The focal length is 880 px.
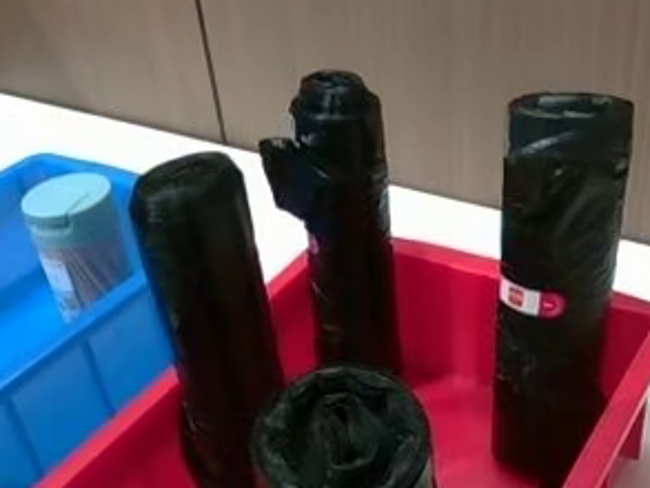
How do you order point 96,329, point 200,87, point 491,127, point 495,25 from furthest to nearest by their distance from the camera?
point 200,87, point 491,127, point 495,25, point 96,329

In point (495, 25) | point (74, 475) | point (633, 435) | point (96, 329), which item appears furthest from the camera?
point (495, 25)

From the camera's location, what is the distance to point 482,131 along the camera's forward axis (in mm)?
574

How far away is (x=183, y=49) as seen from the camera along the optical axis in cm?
69.9

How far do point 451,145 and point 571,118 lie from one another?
281mm

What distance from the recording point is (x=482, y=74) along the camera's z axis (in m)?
0.554

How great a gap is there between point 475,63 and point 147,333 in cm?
26.5

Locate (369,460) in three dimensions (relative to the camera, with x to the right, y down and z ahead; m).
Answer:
(0.010, 0.048, 0.190)

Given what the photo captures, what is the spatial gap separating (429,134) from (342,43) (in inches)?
3.37

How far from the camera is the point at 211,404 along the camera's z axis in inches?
13.21

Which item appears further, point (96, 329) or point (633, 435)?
point (96, 329)

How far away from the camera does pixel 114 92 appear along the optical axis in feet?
2.552

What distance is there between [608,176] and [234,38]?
1.322 ft

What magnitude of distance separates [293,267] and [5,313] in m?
0.216

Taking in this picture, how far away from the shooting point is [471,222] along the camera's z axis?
585 mm

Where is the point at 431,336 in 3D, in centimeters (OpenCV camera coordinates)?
(5.4, 4.7, 44.4)

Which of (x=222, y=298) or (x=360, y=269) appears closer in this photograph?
(x=222, y=298)

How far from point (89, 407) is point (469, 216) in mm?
289

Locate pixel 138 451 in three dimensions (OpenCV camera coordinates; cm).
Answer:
(-7.5, 8.4, 34.9)

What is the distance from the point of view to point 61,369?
0.401 metres

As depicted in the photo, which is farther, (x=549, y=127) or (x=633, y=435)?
(x=633, y=435)

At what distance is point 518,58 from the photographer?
0.534 meters

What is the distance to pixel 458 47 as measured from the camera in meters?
0.554
